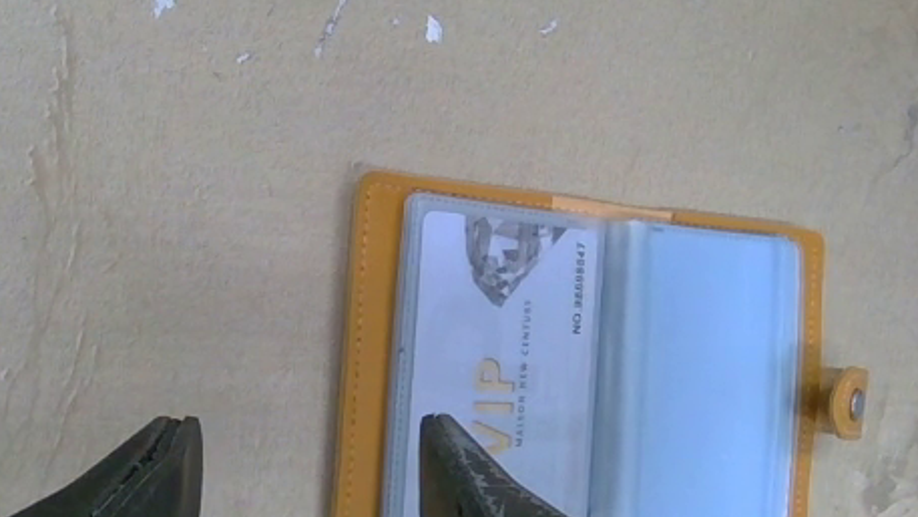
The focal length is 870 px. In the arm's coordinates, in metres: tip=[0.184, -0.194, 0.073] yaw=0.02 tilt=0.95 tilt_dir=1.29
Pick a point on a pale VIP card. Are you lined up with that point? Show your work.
Pale VIP card: pixel (501, 290)
Spot straight below the gripper: (218, 410)
Offset right in the picture ≈ 0.071 m
Offset up in the picture ≈ 0.030 m
Picture right, in the arm's axes = (cos(yaw), sin(yaw)) = (cos(0.02), sin(0.02)) = (1.000, 0.020)
Picture up, in the arm's axes = (-sin(yaw), cos(yaw)) = (-0.020, 1.000)
Move = offset right * picture right + offset up * picture up = 0.071 * (1.000, 0.020) + 0.030 * (-0.020, 1.000) = (0.070, 0.031) m
Target = tip + move = (0.184, -0.194) + (0.070, 0.031) = (0.254, -0.163) m
Length of the move = sqrt(0.070^2 + 0.031^2) = 0.077 m
Lined up (within 0.02 m)? 0.077 >= 0.02, so no
